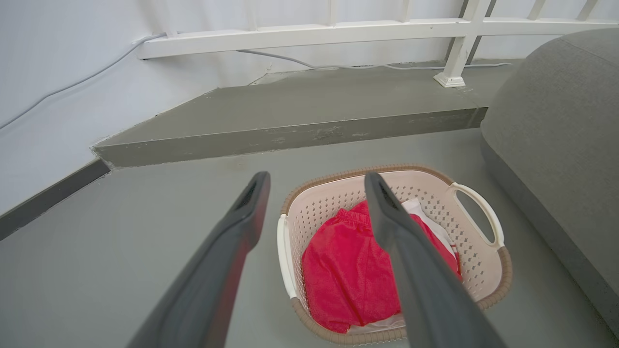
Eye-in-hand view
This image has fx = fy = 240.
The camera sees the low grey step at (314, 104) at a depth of 67.4 centimetres.
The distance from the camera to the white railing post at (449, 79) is 72.3 centimetres.
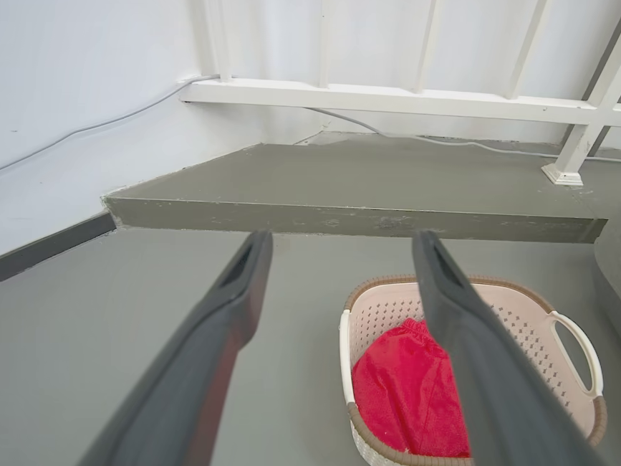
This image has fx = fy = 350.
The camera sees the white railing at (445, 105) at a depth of 67.8 centimetres.
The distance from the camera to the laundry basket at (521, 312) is 47.8 centimetres.
